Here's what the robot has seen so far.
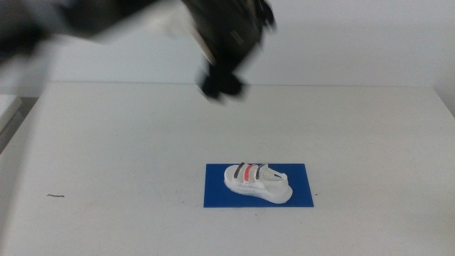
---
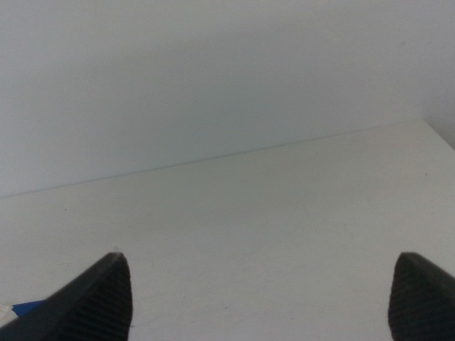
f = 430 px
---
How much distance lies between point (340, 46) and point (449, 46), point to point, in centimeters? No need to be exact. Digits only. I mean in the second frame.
15

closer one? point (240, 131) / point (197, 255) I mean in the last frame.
point (197, 255)

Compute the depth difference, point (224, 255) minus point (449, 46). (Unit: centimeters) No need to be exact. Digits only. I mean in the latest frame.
-14

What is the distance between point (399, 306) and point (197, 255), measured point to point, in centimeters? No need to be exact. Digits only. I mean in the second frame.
35

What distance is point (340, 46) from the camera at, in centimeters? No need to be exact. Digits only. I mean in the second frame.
58

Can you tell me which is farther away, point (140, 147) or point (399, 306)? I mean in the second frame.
point (140, 147)

